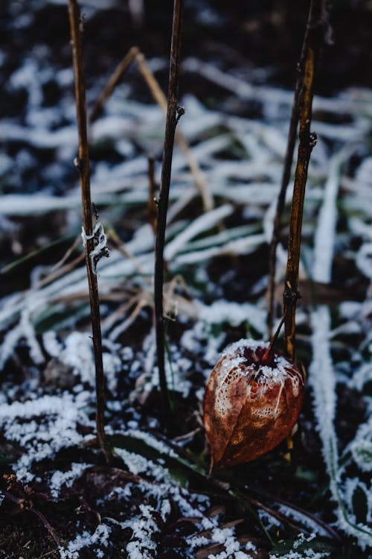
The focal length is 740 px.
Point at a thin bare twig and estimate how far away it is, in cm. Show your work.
Location: (285, 178)
Edge pixels: (269, 337), (309, 10)
Span in pixels = sqrt((309 - 269)^2 + (337 - 10)^2) = 329 px
Physical span: about 12.9 cm
Distance from the camera = focal length * physical span / span in pixels = 740 * 12.9 / 329 = 29.0 cm
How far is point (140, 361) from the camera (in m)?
0.36
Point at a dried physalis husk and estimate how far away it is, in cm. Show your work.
Location: (250, 402)
Edge pixels: (223, 466), (266, 344)
Span in pixels = sqrt((266 - 223)^2 + (466 - 344)^2) = 129 px
Physical span: about 4.9 cm
Distance from the camera = focal length * physical span / span in pixels = 740 * 4.9 / 129 = 28.1 cm
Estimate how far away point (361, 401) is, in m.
0.35
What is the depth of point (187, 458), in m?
0.31
